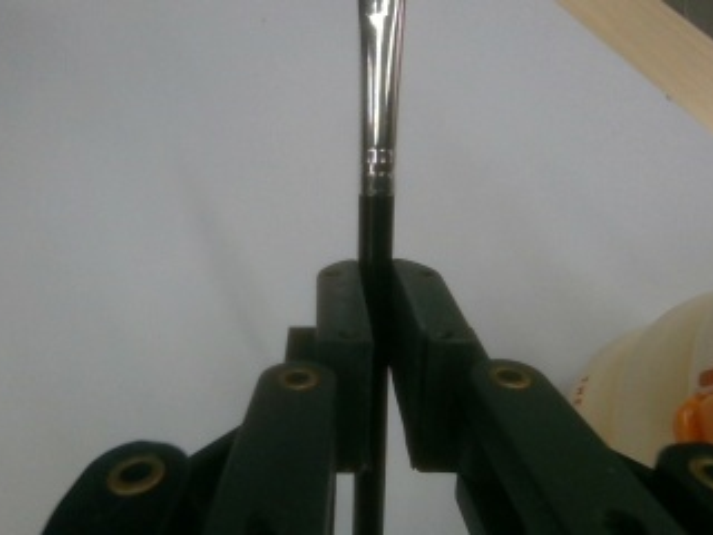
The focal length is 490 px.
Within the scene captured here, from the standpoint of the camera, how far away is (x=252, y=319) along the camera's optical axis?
19.6cm

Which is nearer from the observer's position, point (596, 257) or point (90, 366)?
point (90, 366)

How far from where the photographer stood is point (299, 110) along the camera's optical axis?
24.6 cm

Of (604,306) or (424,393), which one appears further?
(604,306)

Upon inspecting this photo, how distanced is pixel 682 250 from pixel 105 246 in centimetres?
26.0

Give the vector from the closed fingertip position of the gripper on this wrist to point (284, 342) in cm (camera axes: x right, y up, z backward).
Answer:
(-3.1, -2.3, -8.0)

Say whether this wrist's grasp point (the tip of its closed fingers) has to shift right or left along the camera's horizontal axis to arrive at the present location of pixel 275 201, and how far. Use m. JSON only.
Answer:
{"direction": "left", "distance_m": 0.040}

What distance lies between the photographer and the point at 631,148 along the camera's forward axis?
10.04 inches

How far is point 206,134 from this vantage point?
0.766 ft

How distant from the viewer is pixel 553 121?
0.26 m

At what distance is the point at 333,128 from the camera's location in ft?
0.80

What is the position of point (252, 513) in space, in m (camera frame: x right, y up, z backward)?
(-0.010, -0.024, -0.047)

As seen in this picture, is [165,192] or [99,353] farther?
[165,192]

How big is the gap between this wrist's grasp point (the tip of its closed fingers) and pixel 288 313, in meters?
0.09

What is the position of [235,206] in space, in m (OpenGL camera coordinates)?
(-0.055, 0.028, -0.218)

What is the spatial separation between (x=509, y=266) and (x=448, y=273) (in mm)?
28

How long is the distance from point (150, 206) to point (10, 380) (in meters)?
0.09

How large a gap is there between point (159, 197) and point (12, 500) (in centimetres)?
12.9

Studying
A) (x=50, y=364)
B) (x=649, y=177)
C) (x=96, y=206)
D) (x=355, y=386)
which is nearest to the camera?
(x=355, y=386)

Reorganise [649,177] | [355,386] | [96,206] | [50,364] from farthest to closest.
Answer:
[649,177] > [96,206] > [50,364] > [355,386]

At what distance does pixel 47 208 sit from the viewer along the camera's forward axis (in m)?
0.21

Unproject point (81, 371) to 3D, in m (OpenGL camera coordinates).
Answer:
(-0.106, -0.040, -0.180)

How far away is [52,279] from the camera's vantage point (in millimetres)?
194

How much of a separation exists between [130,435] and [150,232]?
8.5cm

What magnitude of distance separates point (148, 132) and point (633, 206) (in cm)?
23.8

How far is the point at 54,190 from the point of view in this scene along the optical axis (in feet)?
0.70

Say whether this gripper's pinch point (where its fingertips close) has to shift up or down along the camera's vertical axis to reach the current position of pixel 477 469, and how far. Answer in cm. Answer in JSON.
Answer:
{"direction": "down", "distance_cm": 2.1}
